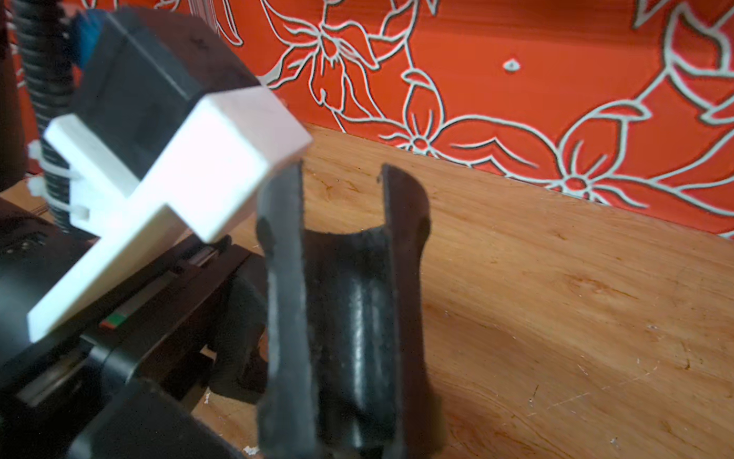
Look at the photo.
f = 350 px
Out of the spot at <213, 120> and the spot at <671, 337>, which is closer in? The spot at <213, 120>.
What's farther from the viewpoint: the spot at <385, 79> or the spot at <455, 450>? The spot at <385, 79>.
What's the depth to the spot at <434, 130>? ~58 cm.
